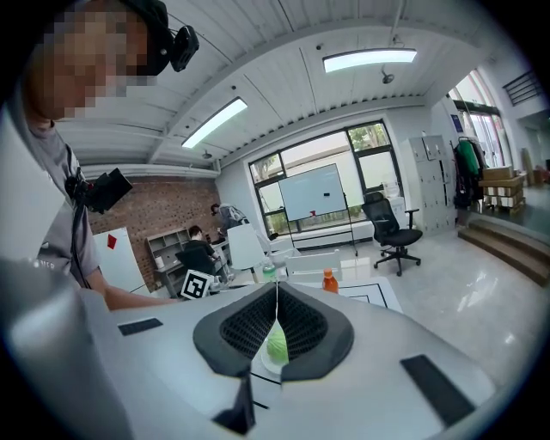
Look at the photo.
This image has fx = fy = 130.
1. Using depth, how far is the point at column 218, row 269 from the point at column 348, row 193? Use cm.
approx. 302.5 cm
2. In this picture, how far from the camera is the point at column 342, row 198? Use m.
approx. 2.188 m
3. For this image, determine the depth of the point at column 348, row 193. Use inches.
approx. 104.4 in
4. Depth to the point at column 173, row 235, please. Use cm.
approx. 219.4 cm
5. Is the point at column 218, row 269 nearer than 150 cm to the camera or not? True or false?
false
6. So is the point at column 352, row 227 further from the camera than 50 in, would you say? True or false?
true
